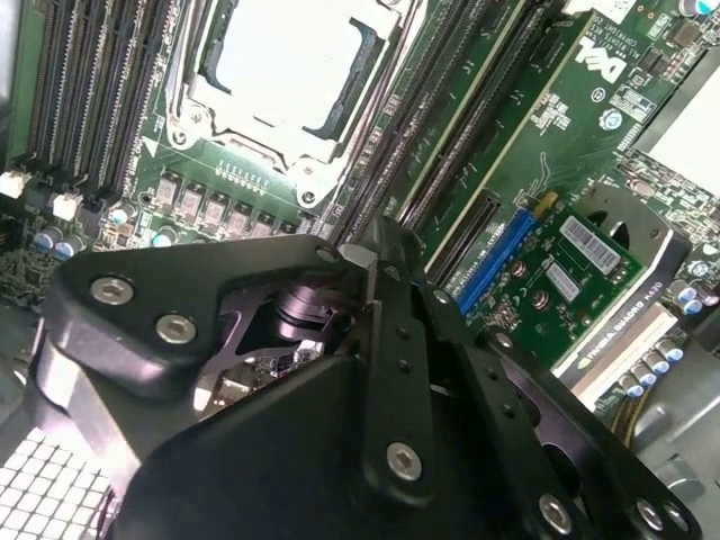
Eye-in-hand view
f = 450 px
Q1. How far back from point (353, 450) is the small card seen at (566, 291) along the optical axis, in inches?
A1. 3.3 in

